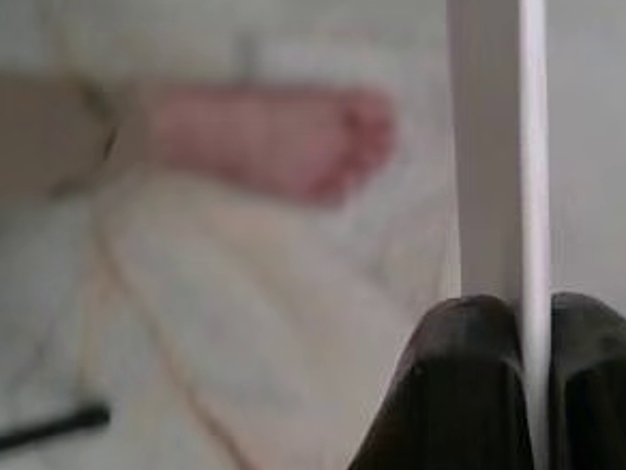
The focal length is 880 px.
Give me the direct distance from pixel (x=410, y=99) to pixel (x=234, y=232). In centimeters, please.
The distance is about 18.9 centimeters.
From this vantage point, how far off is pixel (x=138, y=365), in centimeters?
Looks like 80.3 centimeters.
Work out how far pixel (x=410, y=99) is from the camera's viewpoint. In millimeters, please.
Roughly 706 millimeters from the viewpoint.
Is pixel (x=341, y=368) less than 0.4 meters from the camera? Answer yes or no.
no
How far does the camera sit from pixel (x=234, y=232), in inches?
30.2 inches.
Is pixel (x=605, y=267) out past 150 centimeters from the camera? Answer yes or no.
no
